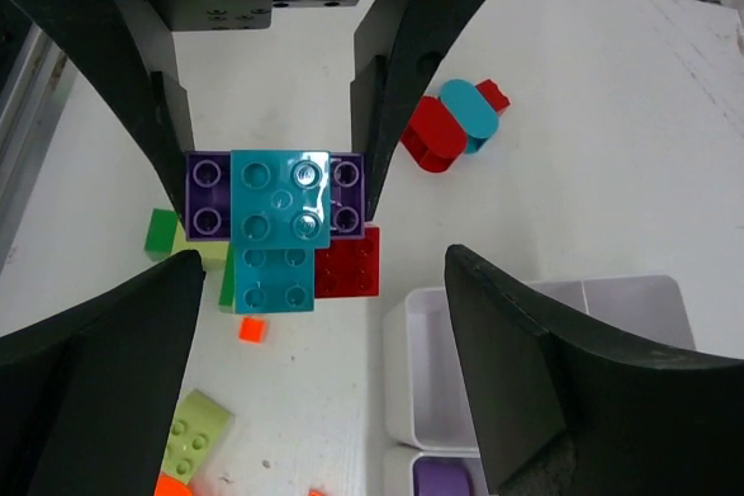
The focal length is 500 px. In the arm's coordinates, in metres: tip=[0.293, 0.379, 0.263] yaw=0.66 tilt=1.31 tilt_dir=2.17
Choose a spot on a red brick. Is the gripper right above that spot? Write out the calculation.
Red brick: at (351, 261)
Spot straight below the gripper: (301, 299)
Error right in the picture ≈ 0.023 m
Error up in the picture ≈ 0.020 m
Picture right, in the arm's axes = (cos(yaw), sin(yaw)) = (cos(0.66), sin(0.66)) = (0.790, 0.613)
Picture up, in the arm's axes = (-sin(yaw), cos(yaw)) = (-0.613, 0.790)
Move = error right × picture right + error up × picture up = 0.023 × (0.790, 0.613) + 0.020 × (-0.613, 0.790) = (0.006, 0.030) m
Target = tip + move = (0.293, 0.379) + (0.006, 0.030) = (0.299, 0.409) m
Length of the move = √(0.006² + 0.030²) = 0.031 m
Lined up (within 0.02 m)? 0.031 ≥ 0.02, so no
